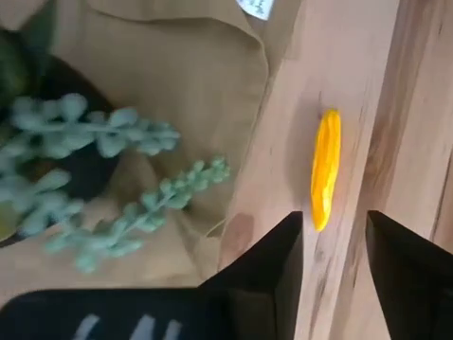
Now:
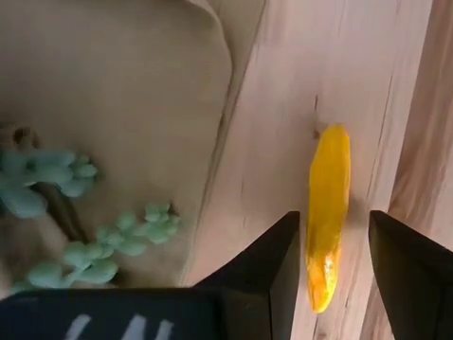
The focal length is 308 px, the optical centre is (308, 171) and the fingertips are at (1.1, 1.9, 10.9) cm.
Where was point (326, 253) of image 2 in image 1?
[324, 187]
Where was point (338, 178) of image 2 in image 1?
[333, 144]
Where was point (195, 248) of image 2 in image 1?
[240, 184]
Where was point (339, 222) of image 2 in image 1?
[333, 170]
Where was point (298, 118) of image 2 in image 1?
[308, 106]
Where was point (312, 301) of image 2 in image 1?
[314, 223]
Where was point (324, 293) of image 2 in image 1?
[322, 214]
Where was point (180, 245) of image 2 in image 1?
[229, 185]
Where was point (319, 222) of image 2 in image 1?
[320, 169]
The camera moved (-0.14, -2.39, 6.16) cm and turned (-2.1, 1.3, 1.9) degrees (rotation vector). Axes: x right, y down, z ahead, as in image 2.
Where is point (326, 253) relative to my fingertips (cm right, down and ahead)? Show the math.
Match in image 1: (324, 187)
Lens distortion: small
Corrected for the turn = (324, 187) rotated by (2.1, -1.3, -1.9) degrees = (317, 175)
Disparity in y = 175 − 253 = -78 px
Pixels from centre = 175 − 171 = 4 px
Depth = (focal length × move down − pixels from centre × move ahead) / disparity = (308 × (-2.39) − 4 × 6.16) / (-78) = (-736.12 − 24.64) / (-78) = -760.76 / (-78) = 9.8 cm
Right of the camera = (x − centre x) × depth / focal length = (326 − 308) × 9.8 / 308 = 0.6 cm
Down from the camera = (y − centre y) × depth / focal length = (253 − 171) × 9.8 / 308 = 2.6 cm
Offset = (right, down, depth) − fingertips = (0.6, 2.6, 9.8) − (1.1, 1.9, 10.9) = (-0.5, 0.7, -1.1) cm
Is that point where the fingertips would close? yes
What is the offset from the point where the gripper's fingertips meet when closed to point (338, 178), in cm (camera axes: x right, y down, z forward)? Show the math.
Match in image 1: (333, 144)
Lens distortion: small
Corrected for the turn = (333, 144) rotated by (2.1, -1.3, -1.9) degrees = (325, 132)
Disparity in y = 132 − 178 = -46 px
Pixels from centre = 132 − 171 = -39 px
Depth = (focal length × move down − pixels from centre × move ahead) / disparity = (308 × (-2.39) − (-39) × 6.16) / (-46) = (-736.12 − (-240.24)) / (-46) = -495.88 / (-46) = 10.8 cm
Right of the camera = (x − centre x) × depth / focal length = (338 − 308) × 10.8 / 308 = 1.1 cm
Down from the camera = (y − centre y) × depth / focal length = (178 − 171) × 10.8 / 308 = 0.2 cm
Offset = (right, down, depth) − fingertips = (1.1, 0.2, 10.8) − (1.1, 1.9, 10.9) = (0.0, -1.7, -0.1) cm
Is that point where the fingertips would close? maybe
